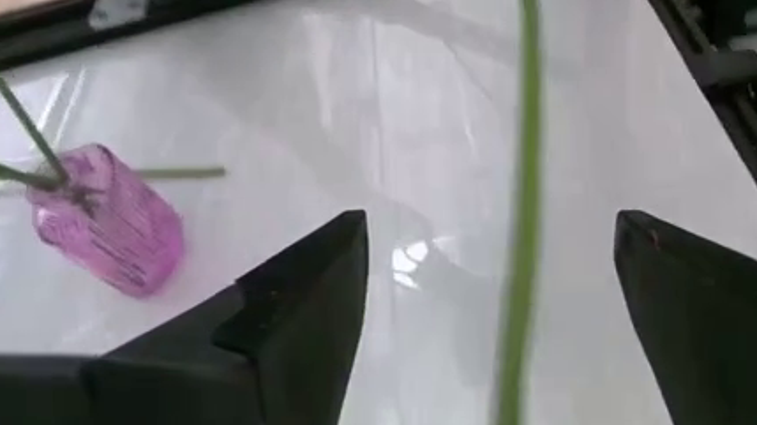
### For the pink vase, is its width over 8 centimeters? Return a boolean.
False

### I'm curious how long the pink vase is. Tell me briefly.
It measures roughly 7.8 centimeters.

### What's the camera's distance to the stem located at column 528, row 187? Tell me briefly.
Depth: 31.9 centimeters.

